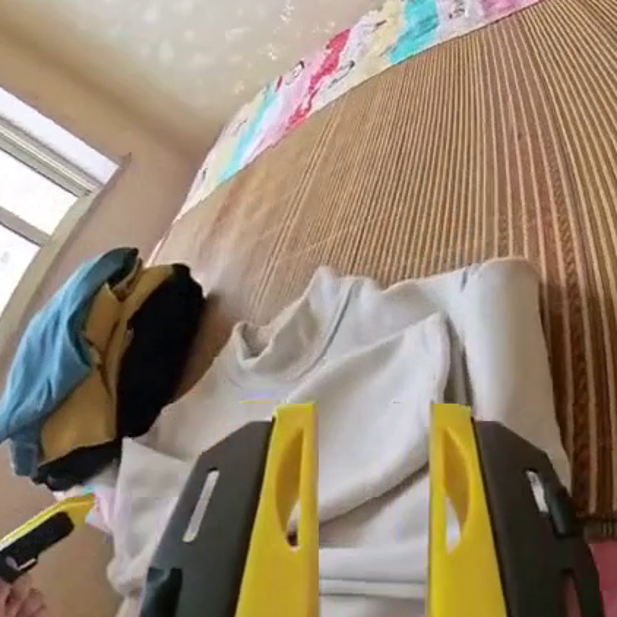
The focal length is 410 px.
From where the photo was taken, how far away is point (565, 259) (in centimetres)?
26.1

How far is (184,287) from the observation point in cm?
70.7

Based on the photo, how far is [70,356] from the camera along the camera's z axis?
19.49 inches

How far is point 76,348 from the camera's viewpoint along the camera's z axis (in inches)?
19.88

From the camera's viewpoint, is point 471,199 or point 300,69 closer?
point 471,199

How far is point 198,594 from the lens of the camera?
6.0 centimetres

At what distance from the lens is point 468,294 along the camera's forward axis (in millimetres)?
229

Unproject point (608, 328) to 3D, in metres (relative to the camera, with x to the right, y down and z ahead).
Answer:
(0.181, 0.002, 0.207)

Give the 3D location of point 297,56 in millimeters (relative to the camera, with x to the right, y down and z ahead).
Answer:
(-72, -1056, 1588)

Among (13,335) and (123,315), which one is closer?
(123,315)

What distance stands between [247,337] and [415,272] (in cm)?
21.1

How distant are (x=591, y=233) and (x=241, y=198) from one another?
2.618ft

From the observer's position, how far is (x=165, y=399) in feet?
1.99

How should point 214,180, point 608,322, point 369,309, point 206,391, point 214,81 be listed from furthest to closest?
1. point 214,81
2. point 214,180
3. point 206,391
4. point 369,309
5. point 608,322

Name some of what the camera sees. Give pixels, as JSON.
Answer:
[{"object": "white long sleeve", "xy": [366, 389]}]

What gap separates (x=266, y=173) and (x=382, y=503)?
824 millimetres

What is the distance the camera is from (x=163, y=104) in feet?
6.24

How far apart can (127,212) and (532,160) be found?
6.110 feet
